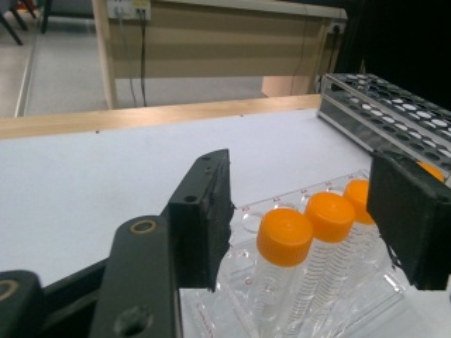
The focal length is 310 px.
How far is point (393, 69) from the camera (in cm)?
141.2
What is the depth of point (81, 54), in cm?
270.7
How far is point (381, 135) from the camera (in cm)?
40.7
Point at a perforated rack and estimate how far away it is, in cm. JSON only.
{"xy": [391, 120], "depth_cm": 39.6}
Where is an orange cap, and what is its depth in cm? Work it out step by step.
Pixel: (285, 237)
Edges: (275, 264), (293, 211)
Apparent span = sqrt((293 - 275)^2 + (264 - 211)^2) = 56 px
Actual span ≈ 2.2 cm
Distance from the camera = focal length * actual span / apparent span = 310 * 2.2 / 56 = 12.2 cm
